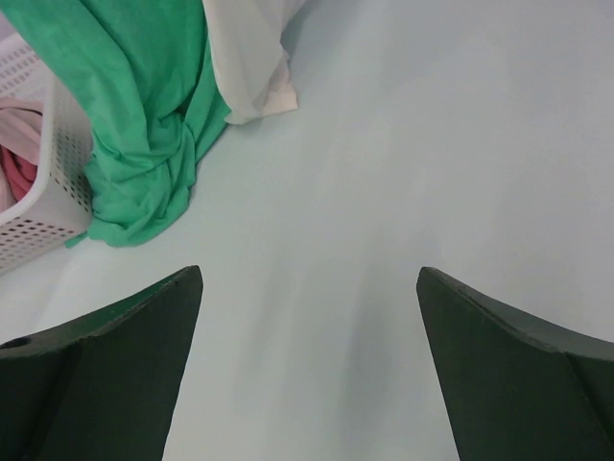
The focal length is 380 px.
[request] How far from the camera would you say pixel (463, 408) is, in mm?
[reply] 107 millimetres
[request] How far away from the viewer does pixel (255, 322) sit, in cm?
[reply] 36 centimetres
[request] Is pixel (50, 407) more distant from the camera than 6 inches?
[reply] no
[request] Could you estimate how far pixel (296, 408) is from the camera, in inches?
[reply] 12 inches
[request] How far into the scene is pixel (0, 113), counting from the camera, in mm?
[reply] 427 millimetres
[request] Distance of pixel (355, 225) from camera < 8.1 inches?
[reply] no
